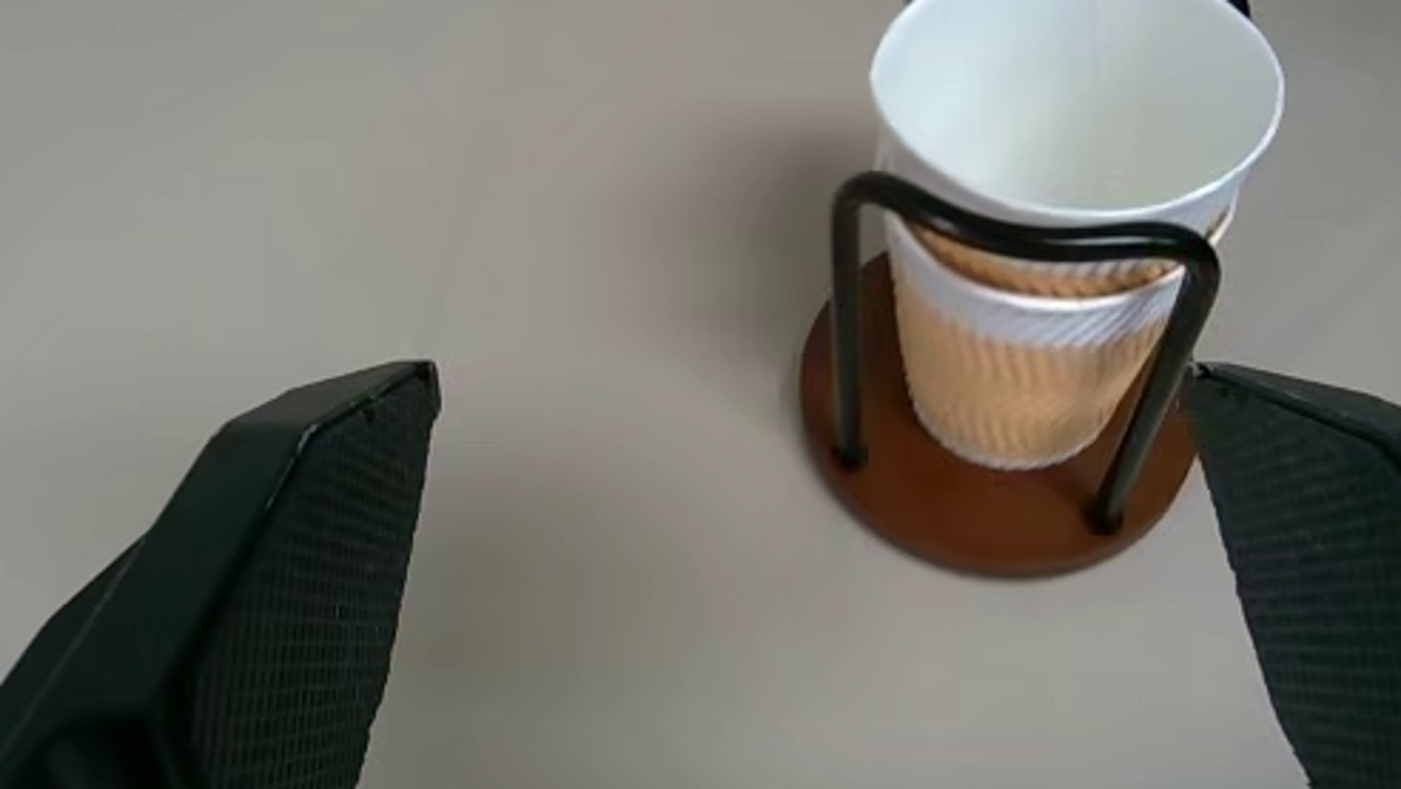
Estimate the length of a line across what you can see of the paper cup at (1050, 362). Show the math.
Physical span: about 5.0 cm
Opposite edges: (899, 334), (1134, 378)
Apparent span = sqrt((1134 - 899)^2 + (378 - 334)^2) = 239 px
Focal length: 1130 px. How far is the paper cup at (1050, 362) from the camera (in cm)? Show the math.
Distance = focal length * physical span / apparent span = 1130 * 5.0 / 239 = 23.6 cm
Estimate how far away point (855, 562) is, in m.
0.271
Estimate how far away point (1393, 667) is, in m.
0.074
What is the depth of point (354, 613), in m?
0.082
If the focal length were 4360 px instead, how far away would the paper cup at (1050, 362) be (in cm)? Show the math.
Distance = focal length * physical span / apparent span = 4360 * 5.0 / 239 = 91.2 cm
